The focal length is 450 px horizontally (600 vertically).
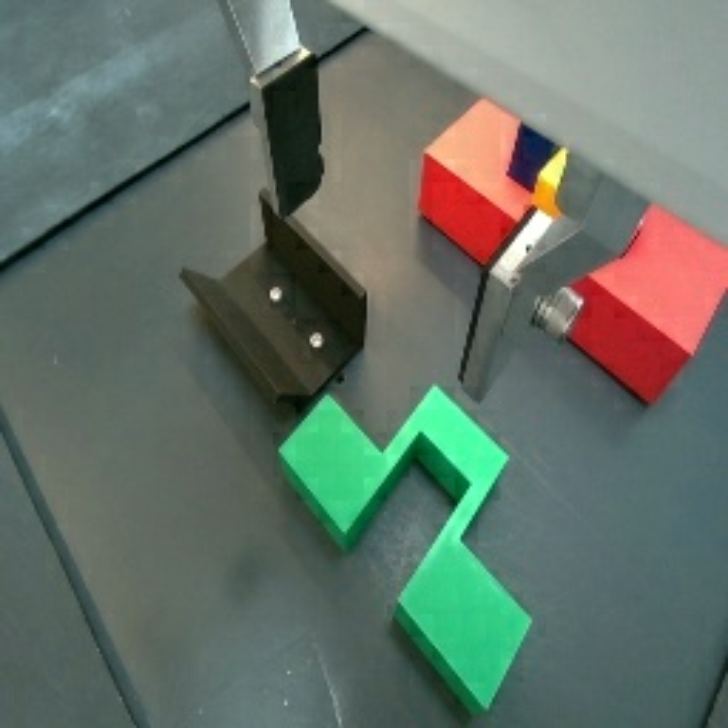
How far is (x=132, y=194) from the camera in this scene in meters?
0.434

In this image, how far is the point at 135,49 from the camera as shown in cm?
43.5

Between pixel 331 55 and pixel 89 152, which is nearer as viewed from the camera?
pixel 89 152

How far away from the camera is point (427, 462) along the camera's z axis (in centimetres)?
30.6

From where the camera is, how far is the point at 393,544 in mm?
290

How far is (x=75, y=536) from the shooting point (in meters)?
0.291

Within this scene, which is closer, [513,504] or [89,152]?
[513,504]

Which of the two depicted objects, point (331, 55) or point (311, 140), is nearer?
point (311, 140)

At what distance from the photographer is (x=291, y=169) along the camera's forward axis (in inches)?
6.43

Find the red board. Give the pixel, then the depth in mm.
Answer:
[470,180], 363 mm

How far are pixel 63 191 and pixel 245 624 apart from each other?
0.342m

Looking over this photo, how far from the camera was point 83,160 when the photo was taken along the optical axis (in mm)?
414

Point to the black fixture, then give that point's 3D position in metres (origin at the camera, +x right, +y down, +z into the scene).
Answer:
(280, 317), at (-0.061, -0.028, 0.360)

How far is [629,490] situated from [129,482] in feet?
1.141

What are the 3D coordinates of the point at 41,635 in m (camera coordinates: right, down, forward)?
(-0.174, 0.113, 0.243)

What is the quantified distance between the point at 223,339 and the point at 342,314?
0.327 feet

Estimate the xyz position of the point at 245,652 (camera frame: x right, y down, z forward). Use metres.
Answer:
(-0.065, 0.129, 0.262)

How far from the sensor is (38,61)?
39.7 centimetres

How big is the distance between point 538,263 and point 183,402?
11.50 inches
